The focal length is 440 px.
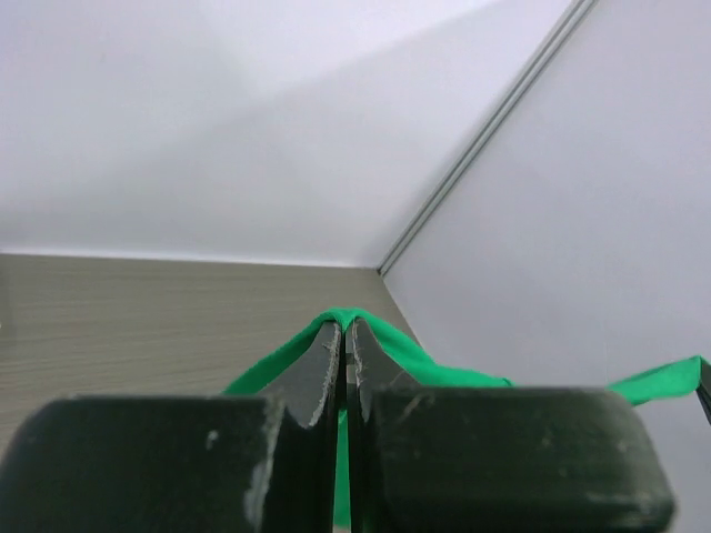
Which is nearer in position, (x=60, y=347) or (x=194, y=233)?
(x=60, y=347)

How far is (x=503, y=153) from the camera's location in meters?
1.033

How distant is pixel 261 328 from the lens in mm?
915

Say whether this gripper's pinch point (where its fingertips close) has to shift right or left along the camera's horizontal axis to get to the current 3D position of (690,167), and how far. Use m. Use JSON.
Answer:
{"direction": "right", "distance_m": 0.577}

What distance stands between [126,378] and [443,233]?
813 mm

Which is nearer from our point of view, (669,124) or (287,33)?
(287,33)

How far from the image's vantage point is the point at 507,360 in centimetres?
101.5

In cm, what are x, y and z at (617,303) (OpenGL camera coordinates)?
(50.2, -6.7, -83.3)

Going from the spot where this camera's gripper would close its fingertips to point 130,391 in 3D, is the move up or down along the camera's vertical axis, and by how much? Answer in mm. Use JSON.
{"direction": "down", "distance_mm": 176}

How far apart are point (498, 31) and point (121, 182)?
770 mm

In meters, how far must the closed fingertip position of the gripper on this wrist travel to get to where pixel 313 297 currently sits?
0.922

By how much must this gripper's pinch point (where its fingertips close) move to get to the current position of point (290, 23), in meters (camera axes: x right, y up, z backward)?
(-0.100, 0.403, -0.529)

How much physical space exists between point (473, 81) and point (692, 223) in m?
0.497

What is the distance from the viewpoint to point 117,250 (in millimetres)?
856

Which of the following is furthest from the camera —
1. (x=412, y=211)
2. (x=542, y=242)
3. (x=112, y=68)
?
(x=412, y=211)

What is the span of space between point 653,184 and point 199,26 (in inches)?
31.87

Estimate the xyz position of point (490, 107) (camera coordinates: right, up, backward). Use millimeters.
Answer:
(312, 377, -1012)

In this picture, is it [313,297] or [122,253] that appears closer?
[122,253]

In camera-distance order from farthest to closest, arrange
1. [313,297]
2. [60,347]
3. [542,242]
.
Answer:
[313,297], [542,242], [60,347]

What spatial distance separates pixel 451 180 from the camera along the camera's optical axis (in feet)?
3.695

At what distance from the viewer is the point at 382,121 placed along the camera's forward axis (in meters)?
0.908

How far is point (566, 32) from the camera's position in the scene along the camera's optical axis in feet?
2.986

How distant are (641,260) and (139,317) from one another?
929 mm

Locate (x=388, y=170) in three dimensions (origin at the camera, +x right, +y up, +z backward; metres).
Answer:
(0.074, 0.231, -1.023)

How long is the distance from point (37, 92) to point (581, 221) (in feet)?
3.158

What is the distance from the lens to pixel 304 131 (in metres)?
0.845

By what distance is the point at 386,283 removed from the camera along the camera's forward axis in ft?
4.291
